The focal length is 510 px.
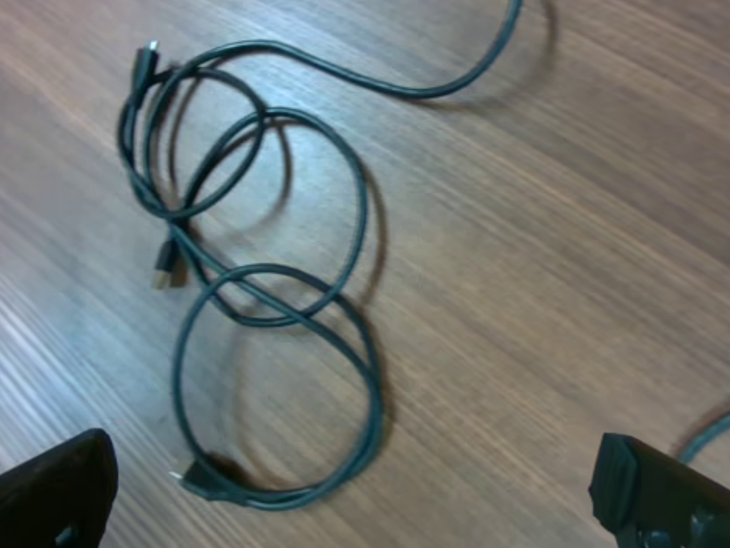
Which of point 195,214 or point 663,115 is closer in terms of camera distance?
point 663,115

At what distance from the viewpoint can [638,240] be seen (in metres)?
0.260

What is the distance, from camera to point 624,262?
26.1 cm

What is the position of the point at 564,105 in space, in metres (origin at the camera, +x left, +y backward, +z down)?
(-0.108, -0.274, -0.092)

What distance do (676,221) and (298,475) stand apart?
24.9 cm

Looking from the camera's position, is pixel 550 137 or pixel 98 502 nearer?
pixel 98 502

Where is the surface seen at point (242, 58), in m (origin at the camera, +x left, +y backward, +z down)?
(0.080, -0.327, -0.141)

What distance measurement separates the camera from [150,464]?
32.2 cm

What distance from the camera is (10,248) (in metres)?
0.364

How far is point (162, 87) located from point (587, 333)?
307 mm

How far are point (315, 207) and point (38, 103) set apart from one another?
0.237 metres

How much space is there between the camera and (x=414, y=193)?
0.291 m

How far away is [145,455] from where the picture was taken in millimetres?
323

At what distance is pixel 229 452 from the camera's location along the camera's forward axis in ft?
1.011

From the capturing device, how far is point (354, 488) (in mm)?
287

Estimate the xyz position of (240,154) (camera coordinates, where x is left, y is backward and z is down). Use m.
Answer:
(0.080, -0.322, -0.076)

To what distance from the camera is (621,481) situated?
8.9cm

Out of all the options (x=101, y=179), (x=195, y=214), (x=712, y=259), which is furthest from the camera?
(x=101, y=179)

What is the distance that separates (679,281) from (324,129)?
212mm

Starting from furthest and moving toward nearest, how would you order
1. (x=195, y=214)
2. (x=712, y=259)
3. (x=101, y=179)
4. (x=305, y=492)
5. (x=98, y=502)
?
(x=101, y=179)
(x=195, y=214)
(x=305, y=492)
(x=712, y=259)
(x=98, y=502)

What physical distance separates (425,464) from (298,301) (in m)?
0.118

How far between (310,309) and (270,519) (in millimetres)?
129
